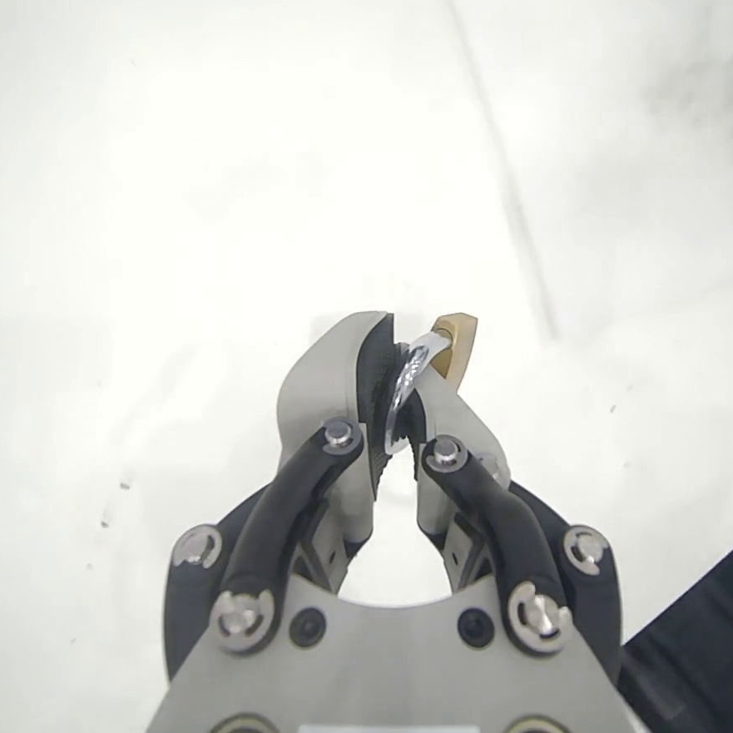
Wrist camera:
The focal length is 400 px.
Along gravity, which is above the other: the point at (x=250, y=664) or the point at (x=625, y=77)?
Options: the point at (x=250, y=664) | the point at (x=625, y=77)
the point at (x=250, y=664)

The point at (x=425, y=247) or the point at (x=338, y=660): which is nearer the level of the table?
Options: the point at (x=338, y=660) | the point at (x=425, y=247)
the point at (x=425, y=247)

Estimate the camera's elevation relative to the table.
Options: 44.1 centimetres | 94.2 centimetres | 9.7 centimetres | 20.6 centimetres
20.6 centimetres

